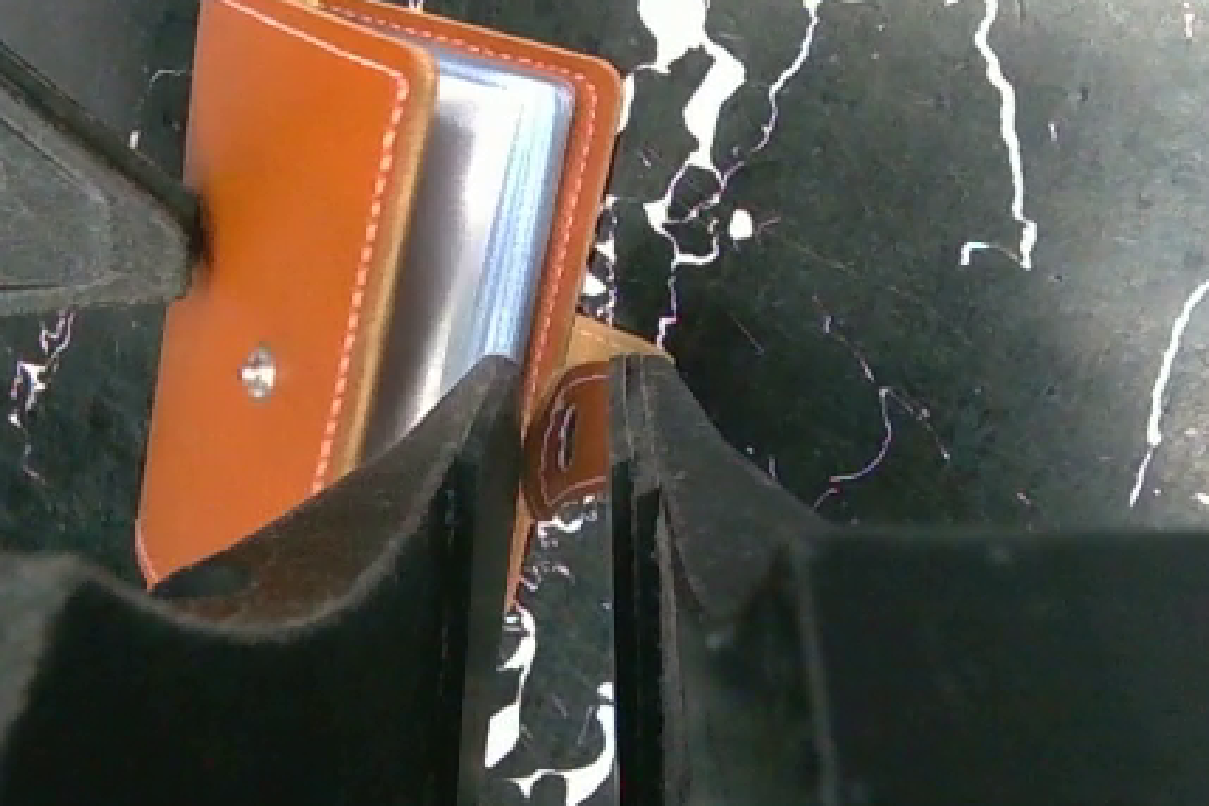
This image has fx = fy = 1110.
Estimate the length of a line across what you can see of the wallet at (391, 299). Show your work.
Actual size ≈ 6.4 cm
Opposite edges: (198, 276), (604, 326)
Size in pixels = √((604 − 198)² + (326 − 276)²) = 409 px
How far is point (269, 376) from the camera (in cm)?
16.0
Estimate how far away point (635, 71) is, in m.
0.177
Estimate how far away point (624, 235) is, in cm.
18.2
